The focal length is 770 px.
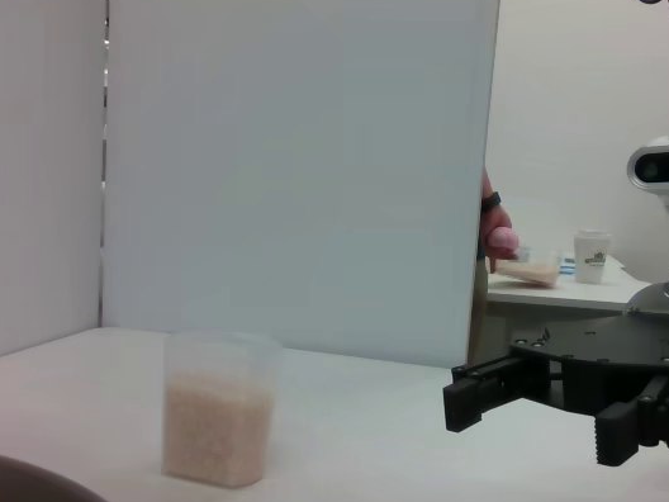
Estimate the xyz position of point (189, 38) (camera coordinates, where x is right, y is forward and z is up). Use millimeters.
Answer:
(-146, 787, 214)

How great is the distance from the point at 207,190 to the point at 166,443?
0.39 meters

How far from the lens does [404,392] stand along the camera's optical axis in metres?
0.65

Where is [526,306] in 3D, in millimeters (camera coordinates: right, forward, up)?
(328, 1320, -95)

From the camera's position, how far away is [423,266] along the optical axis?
2.450 ft

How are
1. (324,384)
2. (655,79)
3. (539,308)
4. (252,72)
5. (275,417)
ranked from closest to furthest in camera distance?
(275,417) < (324,384) < (252,72) < (539,308) < (655,79)

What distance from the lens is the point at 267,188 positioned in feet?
2.56

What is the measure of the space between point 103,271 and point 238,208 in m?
0.17

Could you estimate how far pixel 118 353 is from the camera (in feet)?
2.39

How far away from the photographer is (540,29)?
1.68m

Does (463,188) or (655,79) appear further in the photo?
(655,79)

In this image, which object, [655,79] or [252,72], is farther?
[655,79]

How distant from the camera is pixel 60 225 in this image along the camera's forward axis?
0.76 meters

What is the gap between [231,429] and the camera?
17.12 inches

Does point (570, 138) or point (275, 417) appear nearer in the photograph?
point (275, 417)

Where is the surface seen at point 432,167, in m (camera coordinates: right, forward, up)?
(0.093, 0.736, 0.079)

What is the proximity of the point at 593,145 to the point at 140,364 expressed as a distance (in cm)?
127.7

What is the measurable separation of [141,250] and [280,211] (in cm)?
16.2

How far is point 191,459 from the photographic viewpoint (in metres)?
0.44

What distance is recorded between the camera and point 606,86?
5.475 ft

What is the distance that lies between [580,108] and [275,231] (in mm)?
1116

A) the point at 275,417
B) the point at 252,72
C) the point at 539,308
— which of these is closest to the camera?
the point at 275,417

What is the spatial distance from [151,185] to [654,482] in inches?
21.81
